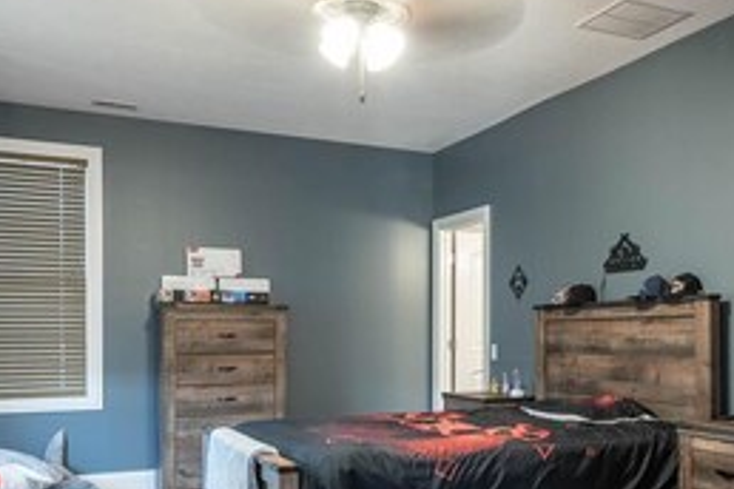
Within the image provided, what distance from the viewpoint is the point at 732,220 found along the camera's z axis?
3812mm

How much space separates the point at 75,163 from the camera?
20.0ft

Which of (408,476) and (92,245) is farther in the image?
(92,245)

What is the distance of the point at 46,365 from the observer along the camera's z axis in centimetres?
593

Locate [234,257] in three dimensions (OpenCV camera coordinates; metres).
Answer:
(-0.95, 0.13, 6.39)

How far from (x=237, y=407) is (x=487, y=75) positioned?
2756 millimetres

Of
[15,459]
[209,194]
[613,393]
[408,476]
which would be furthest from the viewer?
[209,194]

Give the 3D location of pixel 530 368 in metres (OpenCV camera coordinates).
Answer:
(1.13, 0.85, 5.46)

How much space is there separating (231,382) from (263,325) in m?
0.45

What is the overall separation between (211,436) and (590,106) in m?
2.92

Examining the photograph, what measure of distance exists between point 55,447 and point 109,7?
300 centimetres

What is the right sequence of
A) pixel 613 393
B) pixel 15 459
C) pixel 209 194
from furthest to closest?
pixel 209 194, pixel 15 459, pixel 613 393

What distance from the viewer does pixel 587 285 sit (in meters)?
4.86

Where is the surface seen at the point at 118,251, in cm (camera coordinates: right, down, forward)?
(-171, 8, 613)

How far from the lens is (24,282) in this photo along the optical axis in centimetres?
595

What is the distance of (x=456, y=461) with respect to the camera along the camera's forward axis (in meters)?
3.22

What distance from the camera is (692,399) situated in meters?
3.82

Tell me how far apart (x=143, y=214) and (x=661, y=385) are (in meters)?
3.87

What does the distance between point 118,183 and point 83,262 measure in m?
0.61

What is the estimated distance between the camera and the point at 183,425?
5.53m

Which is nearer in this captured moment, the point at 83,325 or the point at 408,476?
the point at 408,476

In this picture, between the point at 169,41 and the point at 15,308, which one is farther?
the point at 15,308

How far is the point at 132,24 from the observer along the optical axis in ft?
14.3
